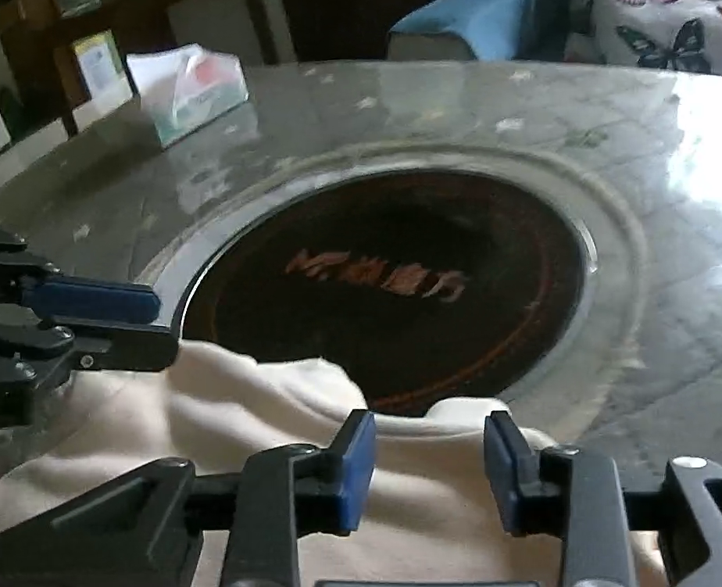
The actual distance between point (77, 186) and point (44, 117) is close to 421.4cm.
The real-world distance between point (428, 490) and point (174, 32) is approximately 302.5cm.
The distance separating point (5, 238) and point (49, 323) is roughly 6.1cm.
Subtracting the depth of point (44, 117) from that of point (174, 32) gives -125.5cm.
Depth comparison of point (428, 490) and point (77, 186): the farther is point (77, 186).
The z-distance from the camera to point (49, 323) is 18.6cm.
